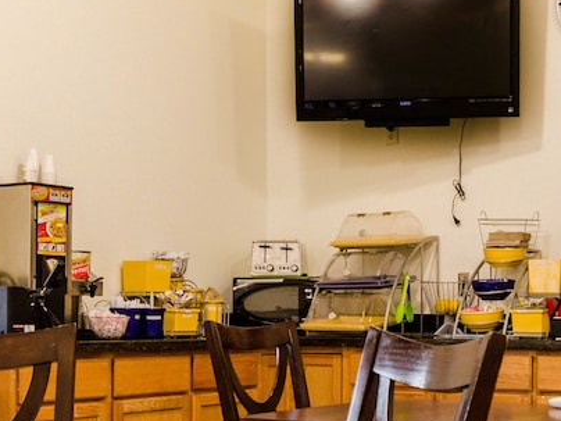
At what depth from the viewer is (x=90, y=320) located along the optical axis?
5033mm

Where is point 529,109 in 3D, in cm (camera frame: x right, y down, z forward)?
(124, -51, 588)

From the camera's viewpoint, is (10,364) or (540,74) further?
(540,74)

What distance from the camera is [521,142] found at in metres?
5.89

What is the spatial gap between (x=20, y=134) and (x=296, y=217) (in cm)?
188

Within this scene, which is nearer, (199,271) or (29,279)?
(29,279)

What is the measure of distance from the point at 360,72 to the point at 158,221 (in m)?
1.25

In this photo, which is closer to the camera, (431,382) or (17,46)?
(431,382)

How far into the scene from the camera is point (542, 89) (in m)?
5.84

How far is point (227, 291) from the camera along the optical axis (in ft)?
21.0

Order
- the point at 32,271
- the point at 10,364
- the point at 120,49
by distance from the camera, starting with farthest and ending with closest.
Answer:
the point at 120,49 → the point at 32,271 → the point at 10,364

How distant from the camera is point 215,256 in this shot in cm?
631

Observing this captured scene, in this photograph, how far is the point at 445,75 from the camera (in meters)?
5.85

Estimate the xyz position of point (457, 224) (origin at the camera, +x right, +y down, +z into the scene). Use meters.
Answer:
(0.91, 0.07, 6.06)

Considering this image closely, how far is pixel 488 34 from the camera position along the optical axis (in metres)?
5.76

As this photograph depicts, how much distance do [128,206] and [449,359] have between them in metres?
4.01

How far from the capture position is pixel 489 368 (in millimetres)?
1716

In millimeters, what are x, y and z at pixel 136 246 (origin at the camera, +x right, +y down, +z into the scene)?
(-687, 174, 5797)

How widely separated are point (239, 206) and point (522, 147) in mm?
1584

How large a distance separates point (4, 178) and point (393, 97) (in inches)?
76.8

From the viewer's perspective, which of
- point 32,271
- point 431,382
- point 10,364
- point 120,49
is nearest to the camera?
point 431,382

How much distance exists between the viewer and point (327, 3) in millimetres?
6096

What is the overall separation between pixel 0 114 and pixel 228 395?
2.18 metres
